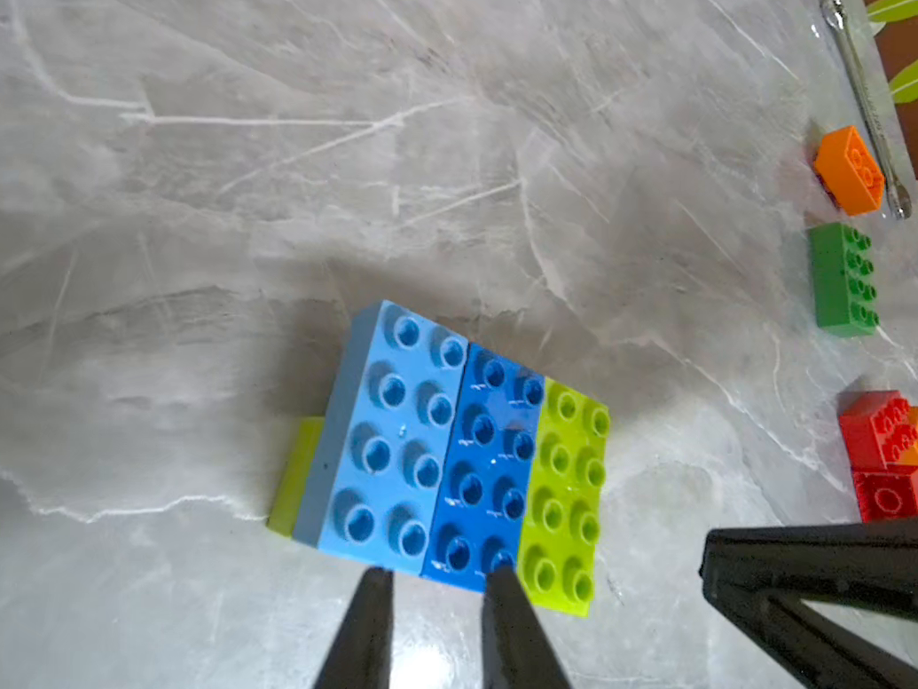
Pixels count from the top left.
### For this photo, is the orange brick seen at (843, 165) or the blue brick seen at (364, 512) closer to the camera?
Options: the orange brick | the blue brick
the blue brick

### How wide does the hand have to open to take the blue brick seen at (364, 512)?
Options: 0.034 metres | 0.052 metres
0.034 metres

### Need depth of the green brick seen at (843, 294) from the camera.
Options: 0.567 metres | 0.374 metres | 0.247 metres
0.374 metres

